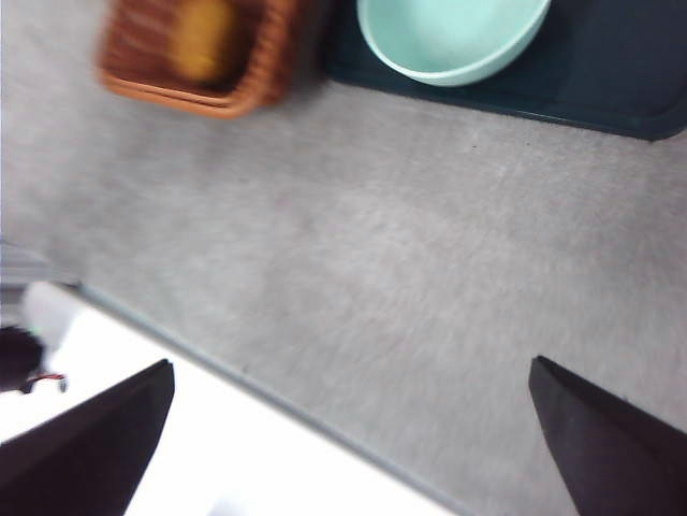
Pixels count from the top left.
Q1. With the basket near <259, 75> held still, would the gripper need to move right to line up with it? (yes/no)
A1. No

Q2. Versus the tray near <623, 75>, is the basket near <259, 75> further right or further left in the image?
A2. left

